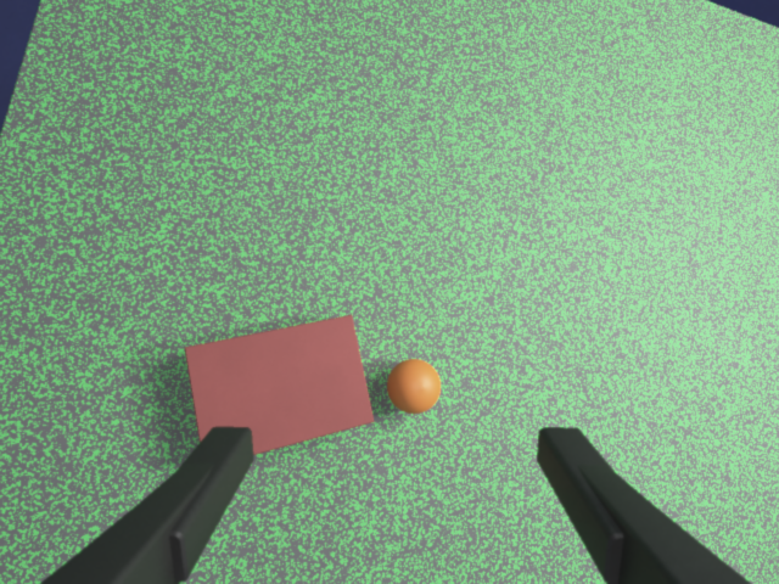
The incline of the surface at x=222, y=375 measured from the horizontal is 0 deg.
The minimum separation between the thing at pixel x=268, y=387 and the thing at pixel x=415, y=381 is 0.017 m.
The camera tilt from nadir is 17 deg.
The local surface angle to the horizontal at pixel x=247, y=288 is 0 deg.
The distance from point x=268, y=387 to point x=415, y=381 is 0.099 m.
